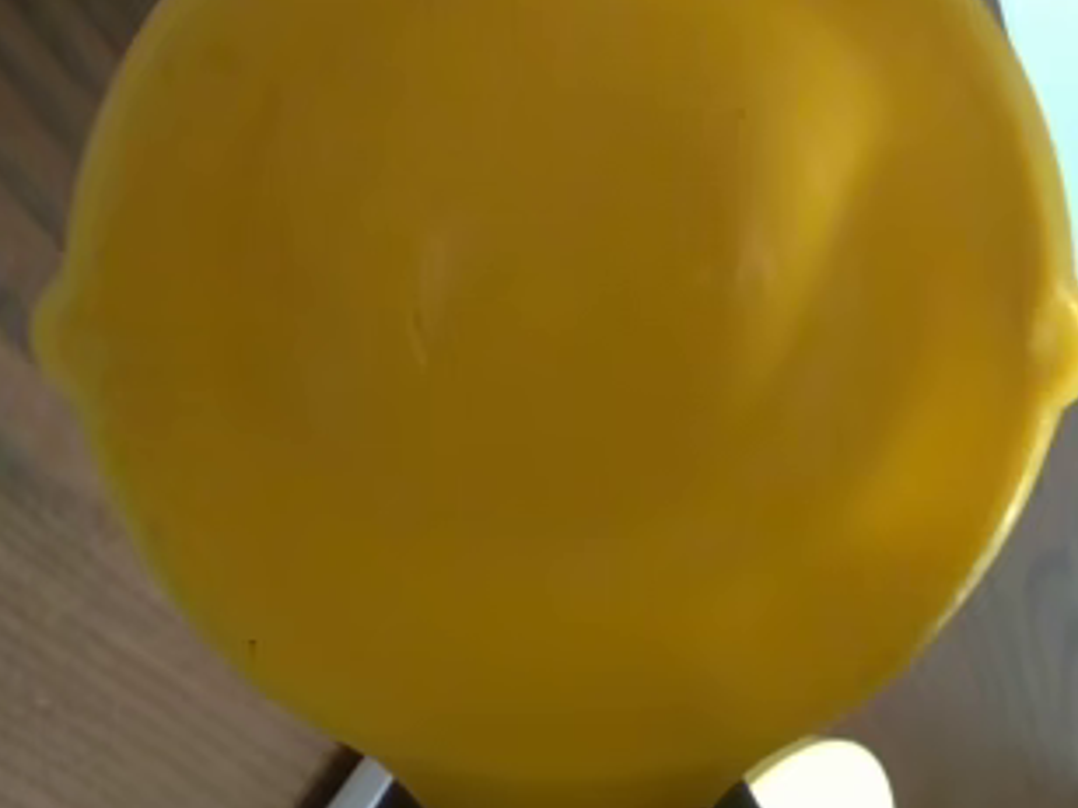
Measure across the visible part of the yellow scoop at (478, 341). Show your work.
Physical size ≈ 6.7 cm
Edges: (108, 95), (924, 638)
Size in pixels = √((924 − 108)² + (638 − 95)²) = 980 px
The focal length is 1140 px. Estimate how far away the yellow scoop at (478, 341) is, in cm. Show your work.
Distance = focal length × physical size / size in pixels = 1140 × 6.7 / 980 = 7.8 cm
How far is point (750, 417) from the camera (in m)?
0.076
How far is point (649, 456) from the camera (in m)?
0.076
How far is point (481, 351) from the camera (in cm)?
7.5
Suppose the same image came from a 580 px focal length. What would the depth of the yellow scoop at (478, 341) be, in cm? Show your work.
Distance = focal length × physical size / size in pixels = 580 × 6.7 / 980 = 4.0 cm
